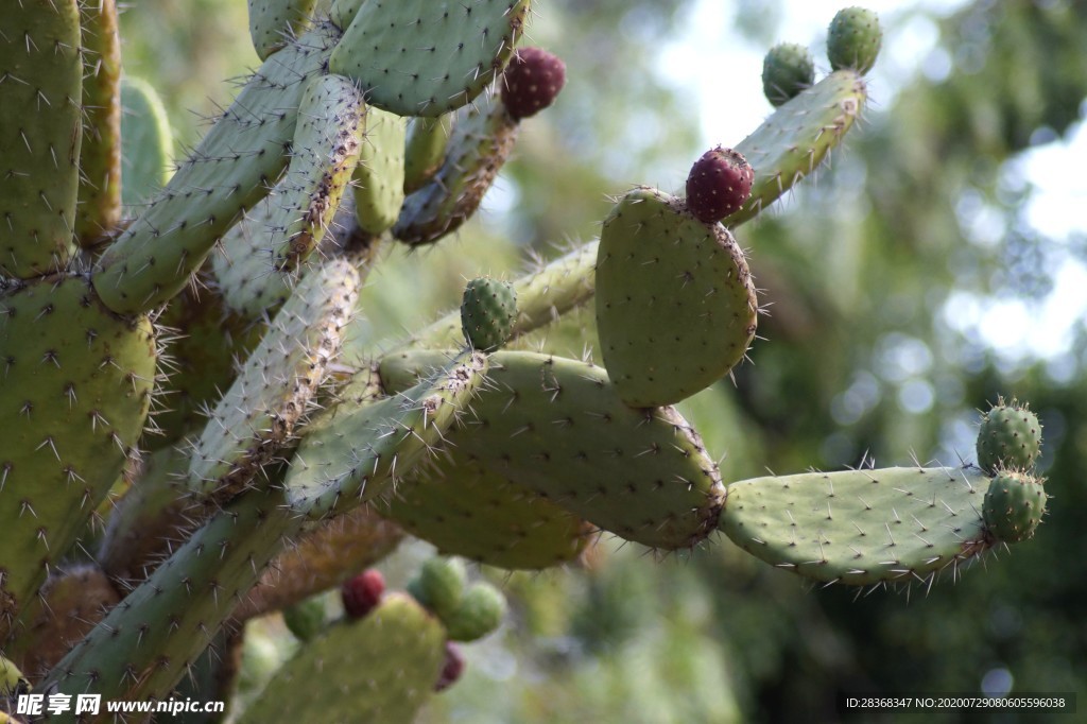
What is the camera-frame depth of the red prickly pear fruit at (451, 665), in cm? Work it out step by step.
Edge pixels: (452, 644), (440, 692)
Actual span parallel to the image plane ~ 3.7 cm
Span in pixels = sqrt((452 - 440)**2 + (692 - 644)**2) = 49 px
Focal length ~ 4180 px
Distance from the camera = focal length * actual span / span in pixels = 4180 * 3.7 / 49 = 315.6 cm
